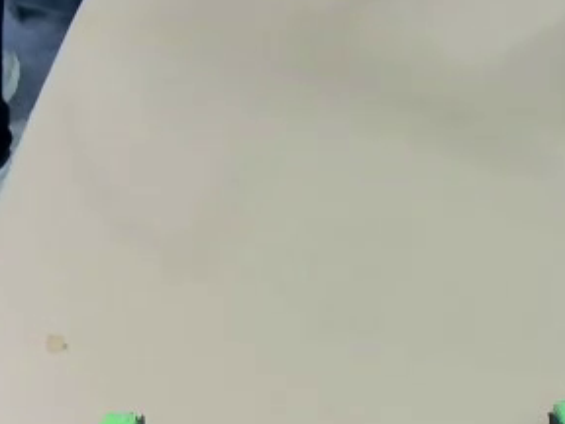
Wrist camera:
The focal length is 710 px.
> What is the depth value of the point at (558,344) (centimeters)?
The camera is separated from the point at (558,344) by 58.9 cm.
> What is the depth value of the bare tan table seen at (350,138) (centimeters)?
The camera is separated from the bare tan table seen at (350,138) by 67.3 cm.
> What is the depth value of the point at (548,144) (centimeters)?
The camera is separated from the point at (548,144) by 67.3 cm.
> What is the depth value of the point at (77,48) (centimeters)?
The camera is separated from the point at (77,48) by 72.0 cm.
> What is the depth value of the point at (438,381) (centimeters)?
The camera is separated from the point at (438,381) by 57.7 cm.
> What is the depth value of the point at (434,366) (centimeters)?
The camera is separated from the point at (434,366) by 58.4 cm.
